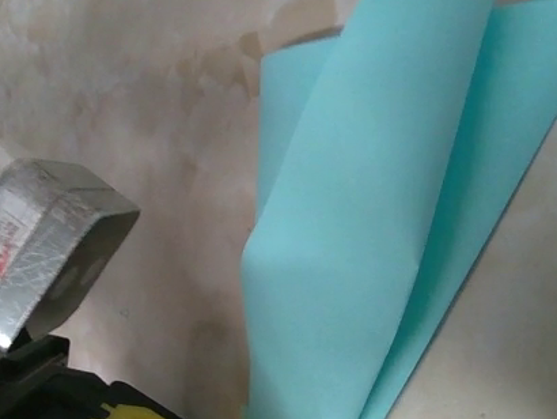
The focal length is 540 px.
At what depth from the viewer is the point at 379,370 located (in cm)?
12.5

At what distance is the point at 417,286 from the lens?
120 millimetres

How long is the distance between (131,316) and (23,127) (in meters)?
0.18

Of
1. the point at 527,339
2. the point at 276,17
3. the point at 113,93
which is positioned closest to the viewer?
the point at 527,339

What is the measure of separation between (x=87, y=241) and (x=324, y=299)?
0.06 m

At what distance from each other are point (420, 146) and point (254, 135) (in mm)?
66

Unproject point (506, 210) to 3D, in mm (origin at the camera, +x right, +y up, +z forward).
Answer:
(45, 0, 109)

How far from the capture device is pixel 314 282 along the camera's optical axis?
127 millimetres

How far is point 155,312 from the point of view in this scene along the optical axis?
0.20m

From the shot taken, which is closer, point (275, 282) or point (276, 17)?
point (275, 282)

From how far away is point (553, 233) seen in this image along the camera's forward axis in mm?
102

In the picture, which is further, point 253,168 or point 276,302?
point 253,168

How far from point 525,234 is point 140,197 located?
0.15 meters

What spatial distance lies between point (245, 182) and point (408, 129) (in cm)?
6.7

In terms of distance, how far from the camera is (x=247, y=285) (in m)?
0.14

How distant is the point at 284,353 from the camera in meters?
0.14

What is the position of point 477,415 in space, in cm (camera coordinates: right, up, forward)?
(4.1, -4.2, 10.9)

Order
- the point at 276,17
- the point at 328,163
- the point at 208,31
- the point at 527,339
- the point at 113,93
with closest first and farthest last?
the point at 527,339 < the point at 328,163 < the point at 276,17 < the point at 208,31 < the point at 113,93

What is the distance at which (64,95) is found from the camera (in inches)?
11.07

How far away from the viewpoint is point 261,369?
0.14m

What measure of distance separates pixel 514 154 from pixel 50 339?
6.24 inches

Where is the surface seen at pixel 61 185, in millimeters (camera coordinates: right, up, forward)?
(-50, 5, 120)

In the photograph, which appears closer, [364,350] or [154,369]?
[364,350]
